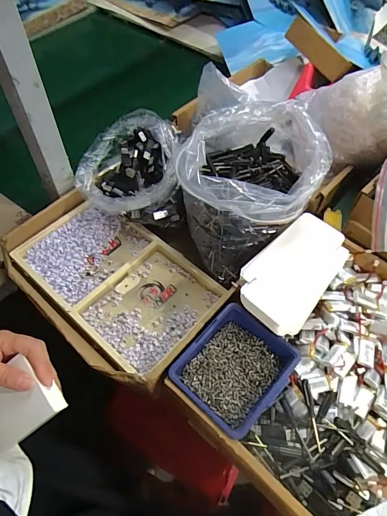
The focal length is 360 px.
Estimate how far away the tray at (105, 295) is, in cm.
59.9
